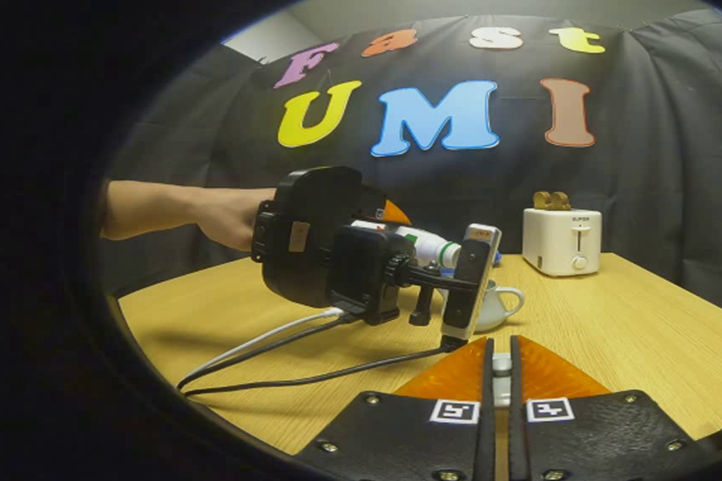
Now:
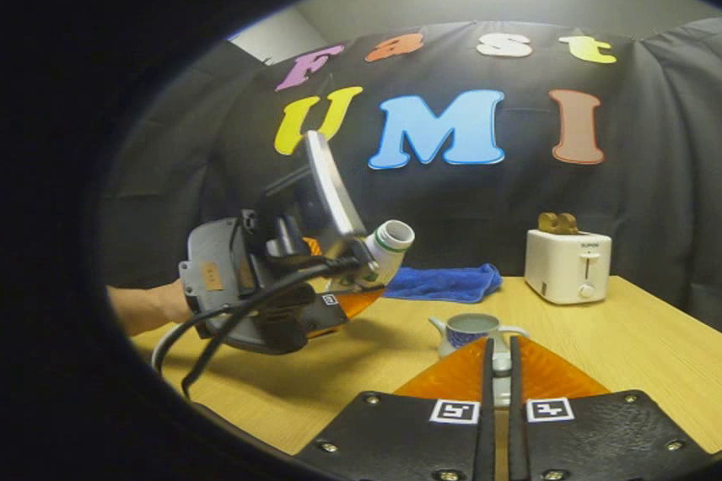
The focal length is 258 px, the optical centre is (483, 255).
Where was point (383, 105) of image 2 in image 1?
[382, 98]
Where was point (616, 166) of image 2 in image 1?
[607, 149]
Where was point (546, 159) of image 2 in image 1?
[539, 143]
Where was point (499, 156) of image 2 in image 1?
[494, 141]
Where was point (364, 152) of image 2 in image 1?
[366, 141]
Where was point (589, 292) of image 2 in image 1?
[583, 264]
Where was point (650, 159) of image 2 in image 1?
[640, 141]
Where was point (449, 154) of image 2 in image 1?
[447, 141]
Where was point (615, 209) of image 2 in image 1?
[607, 189]
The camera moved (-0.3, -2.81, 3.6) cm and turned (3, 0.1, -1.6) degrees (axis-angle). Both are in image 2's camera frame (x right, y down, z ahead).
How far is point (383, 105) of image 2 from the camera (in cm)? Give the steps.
Match in image 1: (382, 98)
Lens distortion: too large to triangulate
Depth ≈ 54.8 cm
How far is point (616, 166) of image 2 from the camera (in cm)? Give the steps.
Match in image 1: (607, 149)
Lens distortion: too large to triangulate
Depth ≈ 59.3 cm
